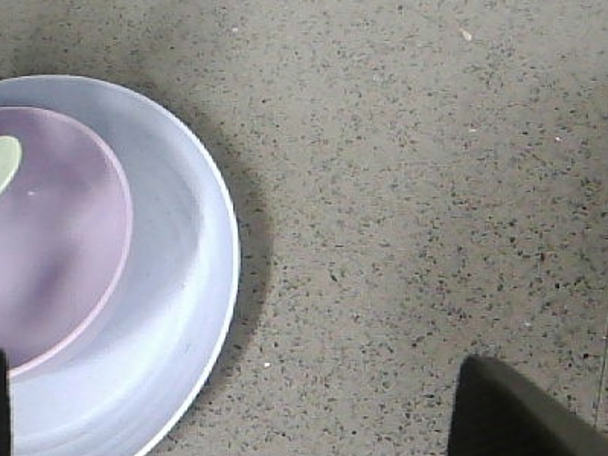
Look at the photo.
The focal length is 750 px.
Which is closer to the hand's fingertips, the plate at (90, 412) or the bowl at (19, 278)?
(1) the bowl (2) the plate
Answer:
2
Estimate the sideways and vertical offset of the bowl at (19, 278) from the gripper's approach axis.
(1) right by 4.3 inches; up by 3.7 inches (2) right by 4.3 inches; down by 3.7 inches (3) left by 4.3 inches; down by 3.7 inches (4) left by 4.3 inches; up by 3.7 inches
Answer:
3
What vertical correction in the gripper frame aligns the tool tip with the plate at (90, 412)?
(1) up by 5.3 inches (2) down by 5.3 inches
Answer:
2
